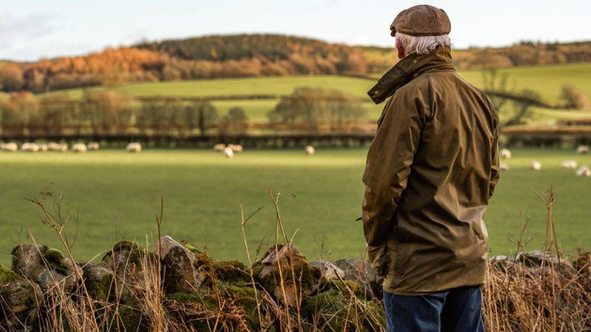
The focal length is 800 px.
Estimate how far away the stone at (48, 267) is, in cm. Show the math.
Edge pixels: (13, 247), (76, 285)
Real size ≈ 40.6 cm
Size in the image = √((76 - 13)² + (285 - 247)²) = 74 px
Depth = focal length · real size / size in the image = 800 · 40.6 / 74 = 438.9 cm
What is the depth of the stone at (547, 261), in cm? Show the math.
Edge pixels: (515, 258), (571, 264)
Real size ≈ 36.6 cm
Size in the image = √((571 - 515)² + (264 - 258)²) = 56 px
Depth = focal length · real size / size in the image = 800 · 36.6 / 56 = 522.9 cm
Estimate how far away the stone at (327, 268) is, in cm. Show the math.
Edge pixels: (316, 260), (342, 279)
Real size ≈ 19.0 cm
Size in the image = √((342 - 316)² + (279 - 260)²) = 32 px
Depth = focal length · real size / size in the image = 800 · 19.0 / 32 = 475.0 cm
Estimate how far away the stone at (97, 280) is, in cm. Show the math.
Edge pixels: (97, 263), (97, 300)
Real size ≈ 19.6 cm
Size in the image = 300 - 263 = 37 px
Depth = focal length · real size / size in the image = 800 · 19.6 / 37 = 423.8 cm
